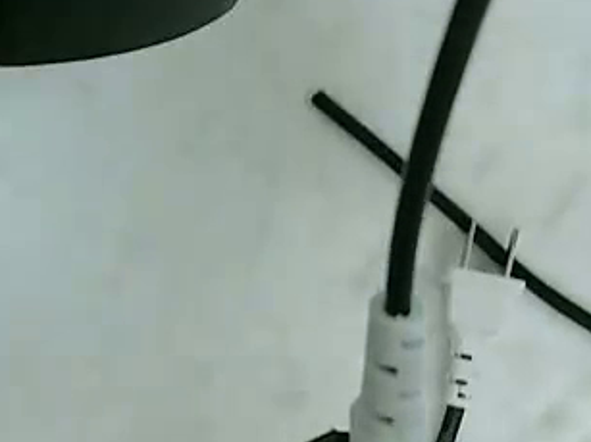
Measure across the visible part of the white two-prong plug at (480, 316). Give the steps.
Actual span ≈ 1.7 cm
Edge pixels: (449, 303), (502, 326)
Span in pixels = √((502 - 449)² + (326 - 303)²) = 58 px
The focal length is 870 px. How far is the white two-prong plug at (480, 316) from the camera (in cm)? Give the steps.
Depth = focal length · actual span / span in pixels = 870 · 1.7 / 58 = 25.5 cm
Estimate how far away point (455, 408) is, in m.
0.254
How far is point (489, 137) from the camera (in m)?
0.262
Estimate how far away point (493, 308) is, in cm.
25.8
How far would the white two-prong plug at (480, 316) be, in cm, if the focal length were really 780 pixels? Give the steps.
Depth = focal length · actual span / span in pixels = 780 · 1.7 / 58 = 22.9 cm
